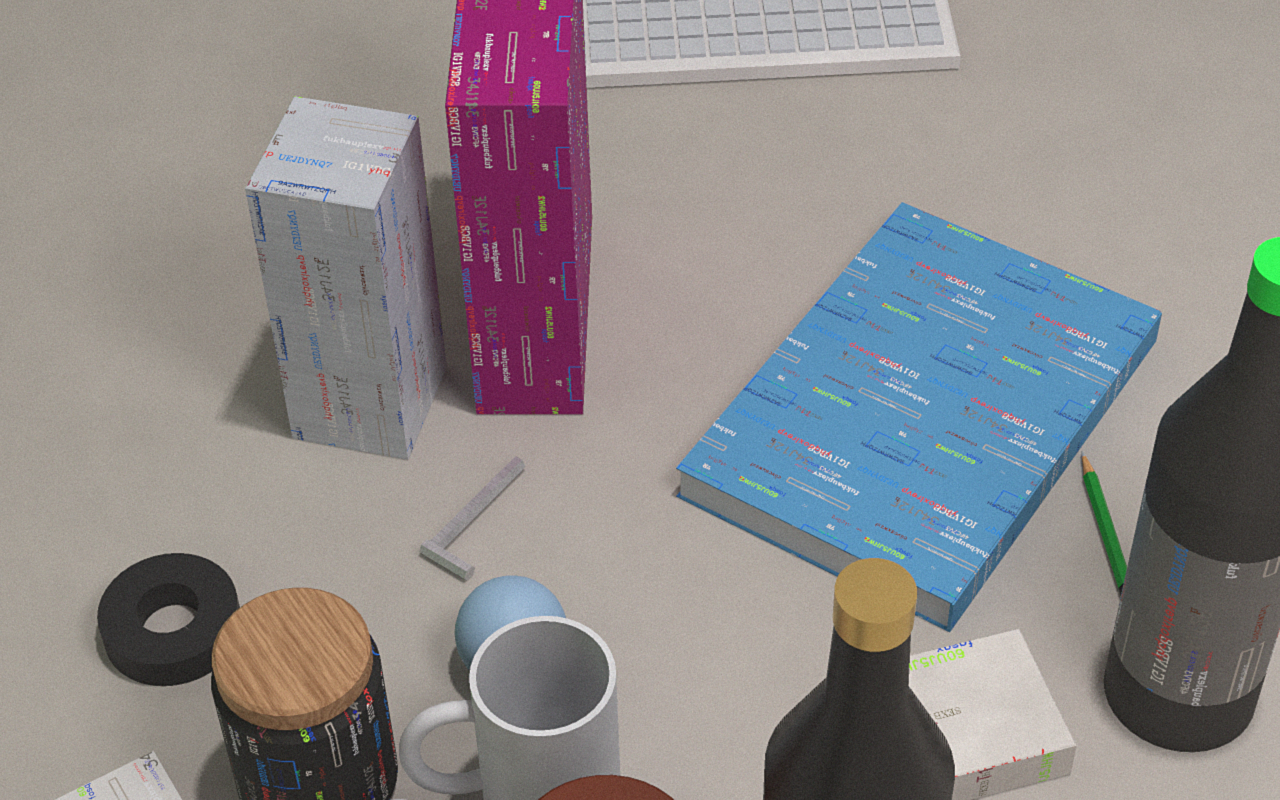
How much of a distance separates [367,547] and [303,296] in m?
0.141

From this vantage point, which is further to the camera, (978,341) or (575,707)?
(978,341)

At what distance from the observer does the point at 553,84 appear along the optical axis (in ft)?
3.833

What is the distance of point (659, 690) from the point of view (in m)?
1.201

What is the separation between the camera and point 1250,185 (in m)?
1.444

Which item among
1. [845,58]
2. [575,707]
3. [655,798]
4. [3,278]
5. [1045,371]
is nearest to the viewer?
[655,798]

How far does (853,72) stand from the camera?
1.516 m

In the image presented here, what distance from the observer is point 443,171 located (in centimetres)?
146.4

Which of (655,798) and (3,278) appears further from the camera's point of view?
(3,278)

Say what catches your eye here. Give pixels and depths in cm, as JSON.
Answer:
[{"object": "mug", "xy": [530, 695], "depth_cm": 114.9}, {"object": "hex key", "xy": [465, 518], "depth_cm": 127.0}]

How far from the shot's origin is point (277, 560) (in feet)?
4.139

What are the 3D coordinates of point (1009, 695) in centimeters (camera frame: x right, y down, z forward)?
(18.1, 14.5, 116.4)

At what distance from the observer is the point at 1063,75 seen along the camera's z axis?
59.65 inches

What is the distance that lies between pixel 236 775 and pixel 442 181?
0.462 metres

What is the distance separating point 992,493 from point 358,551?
0.337m

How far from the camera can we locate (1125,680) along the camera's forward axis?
116.2cm

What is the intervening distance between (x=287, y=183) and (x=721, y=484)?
0.912ft

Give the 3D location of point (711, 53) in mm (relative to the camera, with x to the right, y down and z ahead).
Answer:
(45, -220, 1510)
